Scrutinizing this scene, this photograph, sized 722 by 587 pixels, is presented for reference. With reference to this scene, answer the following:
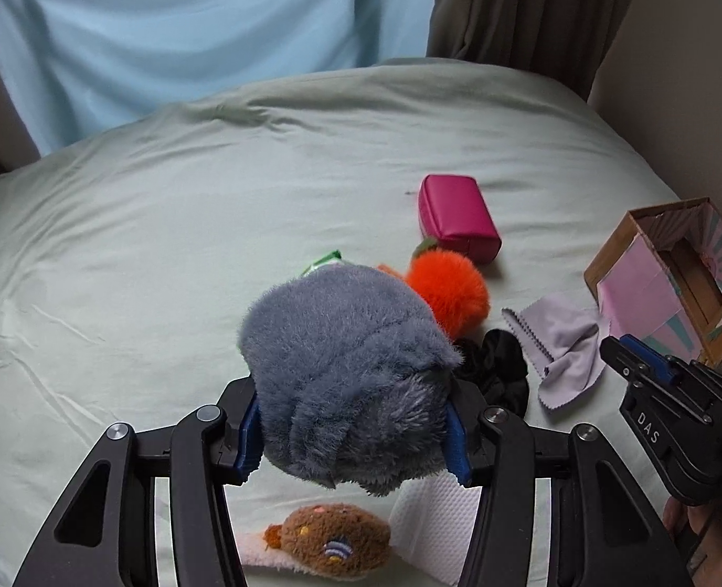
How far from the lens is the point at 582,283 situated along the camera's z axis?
301mm

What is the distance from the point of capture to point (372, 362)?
0.285ft

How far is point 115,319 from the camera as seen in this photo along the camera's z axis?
0.255 meters

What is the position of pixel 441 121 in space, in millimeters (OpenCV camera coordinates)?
(131, -274, 455)

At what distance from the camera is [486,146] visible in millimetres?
422

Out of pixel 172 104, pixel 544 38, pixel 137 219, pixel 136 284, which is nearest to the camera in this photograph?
pixel 136 284

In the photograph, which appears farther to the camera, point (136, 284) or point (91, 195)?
point (91, 195)

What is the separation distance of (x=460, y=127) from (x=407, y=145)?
0.371 feet

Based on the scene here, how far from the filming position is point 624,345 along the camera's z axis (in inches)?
6.48

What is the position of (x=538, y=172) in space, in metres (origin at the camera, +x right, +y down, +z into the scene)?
(0.261, -0.172, 0.396)

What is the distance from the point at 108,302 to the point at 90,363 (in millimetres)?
71

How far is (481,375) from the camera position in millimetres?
229

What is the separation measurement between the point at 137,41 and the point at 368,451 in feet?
3.149

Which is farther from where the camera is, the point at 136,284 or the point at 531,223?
the point at 531,223

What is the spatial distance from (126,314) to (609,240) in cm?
49.1

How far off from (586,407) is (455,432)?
0.244m

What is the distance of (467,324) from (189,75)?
2.891 feet

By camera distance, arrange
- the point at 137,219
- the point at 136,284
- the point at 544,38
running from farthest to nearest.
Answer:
the point at 544,38 > the point at 137,219 > the point at 136,284

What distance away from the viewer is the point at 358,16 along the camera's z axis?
618 millimetres

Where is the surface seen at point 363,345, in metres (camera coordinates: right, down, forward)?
(0.001, 0.015, 0.089)

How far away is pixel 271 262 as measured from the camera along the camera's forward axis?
11.89 inches

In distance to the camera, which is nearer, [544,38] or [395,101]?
[395,101]

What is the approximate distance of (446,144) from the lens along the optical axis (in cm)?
42.0
